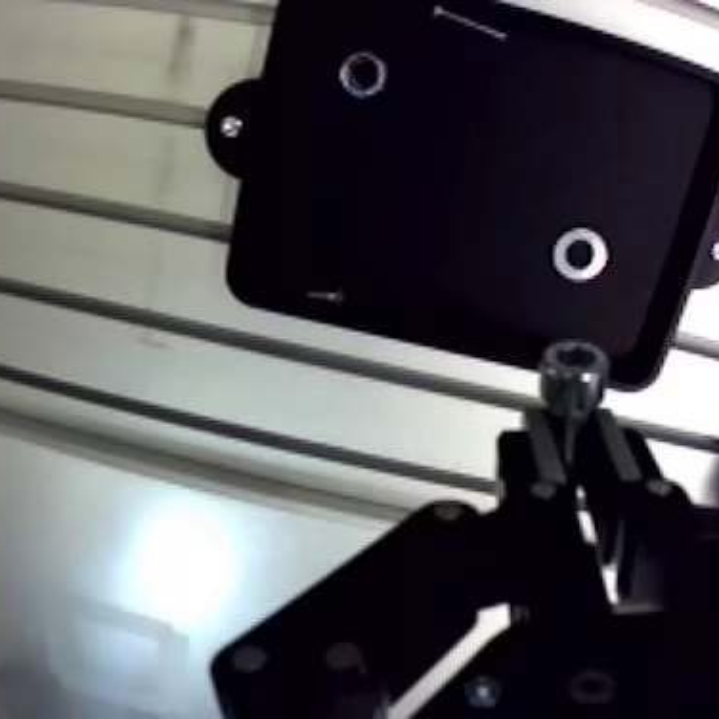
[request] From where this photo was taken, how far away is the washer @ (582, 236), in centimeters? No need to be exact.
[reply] around 31 cm
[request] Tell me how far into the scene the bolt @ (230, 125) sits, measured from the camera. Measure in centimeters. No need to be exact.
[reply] around 29 cm
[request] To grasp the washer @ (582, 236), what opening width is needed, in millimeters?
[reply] around 24 mm
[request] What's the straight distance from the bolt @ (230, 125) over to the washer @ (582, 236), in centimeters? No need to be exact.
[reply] around 16 cm
